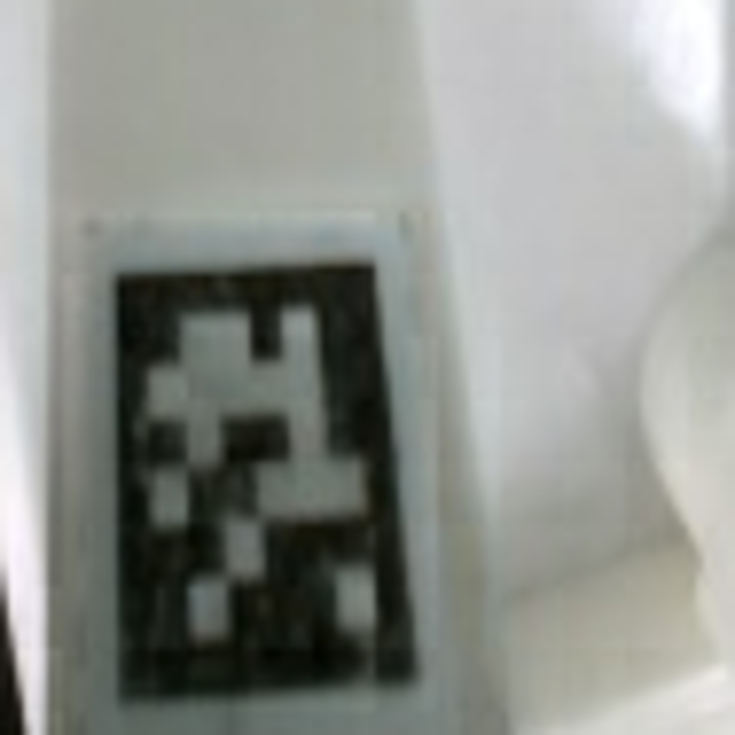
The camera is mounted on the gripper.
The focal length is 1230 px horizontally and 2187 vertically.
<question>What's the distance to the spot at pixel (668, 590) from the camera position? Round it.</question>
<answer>That's 26 cm.</answer>
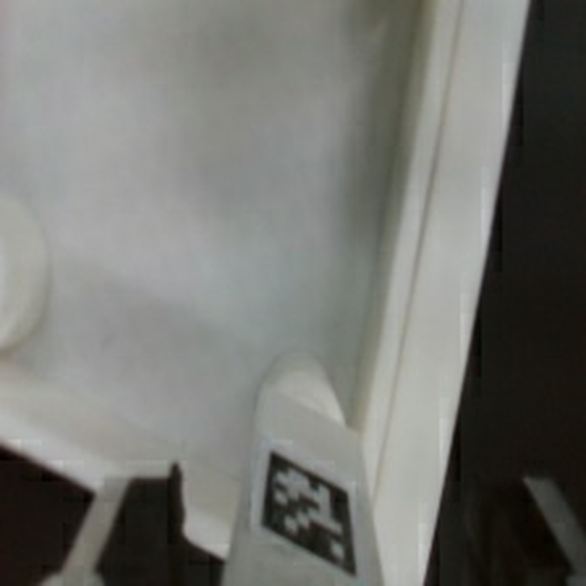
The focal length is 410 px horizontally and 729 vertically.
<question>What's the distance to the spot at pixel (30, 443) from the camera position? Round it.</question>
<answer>That's 13 cm.</answer>
